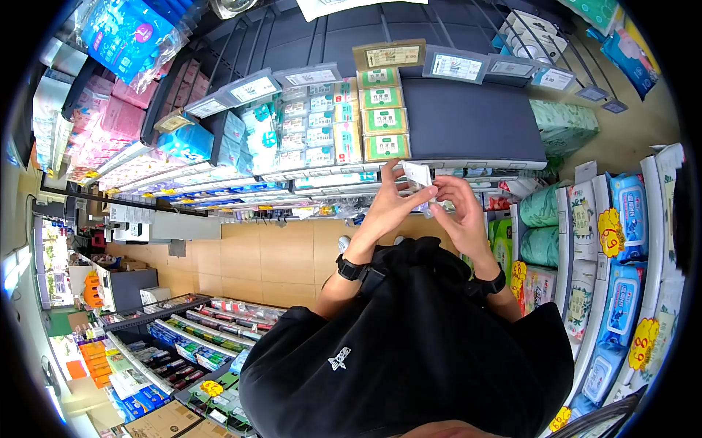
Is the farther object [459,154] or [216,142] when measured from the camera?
[459,154]

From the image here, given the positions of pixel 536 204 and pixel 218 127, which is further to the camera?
pixel 536 204

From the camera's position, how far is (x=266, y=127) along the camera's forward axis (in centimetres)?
57.9

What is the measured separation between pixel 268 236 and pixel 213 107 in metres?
1.582

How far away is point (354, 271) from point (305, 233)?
1380 millimetres

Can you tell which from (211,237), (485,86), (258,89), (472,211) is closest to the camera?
(258,89)

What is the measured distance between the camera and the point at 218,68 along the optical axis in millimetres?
451

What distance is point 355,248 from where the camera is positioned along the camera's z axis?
0.386m

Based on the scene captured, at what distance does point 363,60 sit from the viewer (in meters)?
0.208

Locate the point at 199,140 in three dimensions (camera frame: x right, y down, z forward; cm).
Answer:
(-33.5, -17.7, 41.5)

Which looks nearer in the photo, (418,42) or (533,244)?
(418,42)

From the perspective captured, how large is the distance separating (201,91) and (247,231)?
4.817 ft

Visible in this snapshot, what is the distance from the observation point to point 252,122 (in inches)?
22.85

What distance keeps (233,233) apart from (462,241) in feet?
6.288

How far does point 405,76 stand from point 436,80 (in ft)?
0.321

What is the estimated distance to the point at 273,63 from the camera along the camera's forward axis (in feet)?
1.395

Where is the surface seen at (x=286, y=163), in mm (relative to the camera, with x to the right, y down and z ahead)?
(-168, -153, 608)

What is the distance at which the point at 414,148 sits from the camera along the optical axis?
56.0cm

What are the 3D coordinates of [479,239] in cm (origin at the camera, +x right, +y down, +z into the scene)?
(21.3, 3.4, 31.8)

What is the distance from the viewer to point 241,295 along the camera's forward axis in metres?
1.774

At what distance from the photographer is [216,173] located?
0.609m

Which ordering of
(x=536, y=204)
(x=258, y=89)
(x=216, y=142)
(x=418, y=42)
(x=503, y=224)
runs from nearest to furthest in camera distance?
(x=418, y=42) < (x=258, y=89) < (x=216, y=142) < (x=536, y=204) < (x=503, y=224)

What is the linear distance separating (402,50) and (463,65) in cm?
7.4
